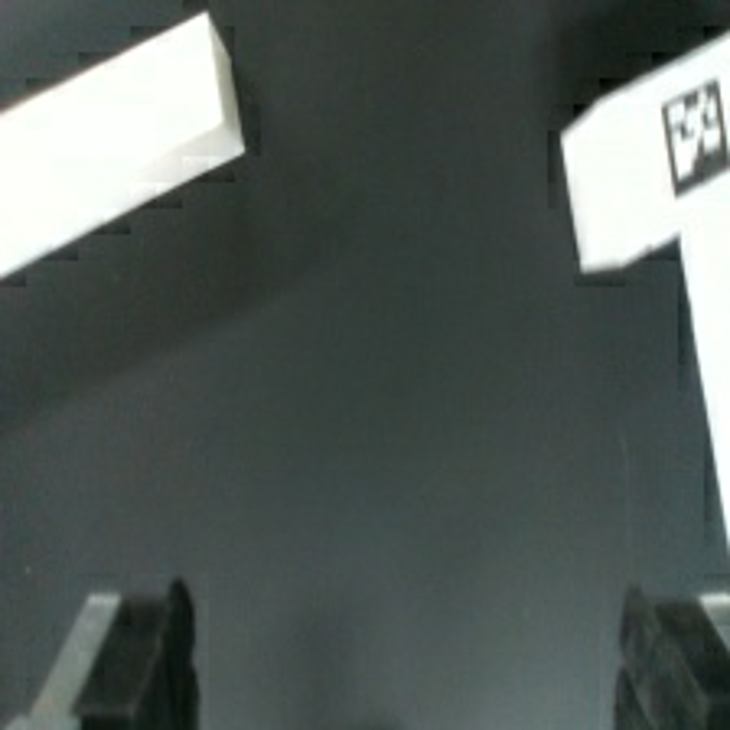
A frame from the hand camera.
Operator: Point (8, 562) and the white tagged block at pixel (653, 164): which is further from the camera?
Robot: Point (8, 562)
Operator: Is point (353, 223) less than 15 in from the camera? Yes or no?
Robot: Yes
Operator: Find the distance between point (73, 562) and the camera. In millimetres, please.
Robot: About 199 mm
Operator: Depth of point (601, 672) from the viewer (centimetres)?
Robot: About 20.3 cm
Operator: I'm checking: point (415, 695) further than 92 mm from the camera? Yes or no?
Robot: Yes
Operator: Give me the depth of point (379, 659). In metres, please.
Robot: About 0.202 m
